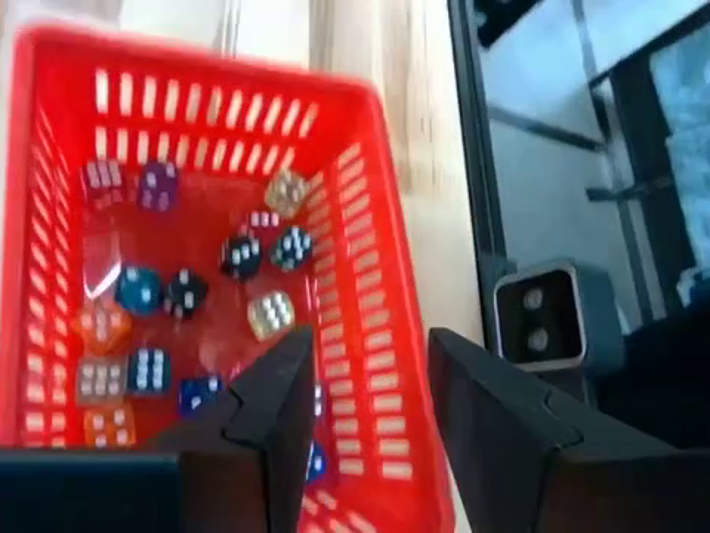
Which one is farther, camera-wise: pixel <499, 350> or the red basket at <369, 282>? pixel <499, 350>
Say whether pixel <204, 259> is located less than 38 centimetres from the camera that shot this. yep
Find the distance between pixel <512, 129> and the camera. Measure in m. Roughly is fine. roughly 1.76 metres
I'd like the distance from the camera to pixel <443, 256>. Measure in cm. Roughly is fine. roughly 25 centimetres
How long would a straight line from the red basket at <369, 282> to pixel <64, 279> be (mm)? roughly 100 millimetres
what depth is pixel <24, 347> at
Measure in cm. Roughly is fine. roughly 11 centimetres
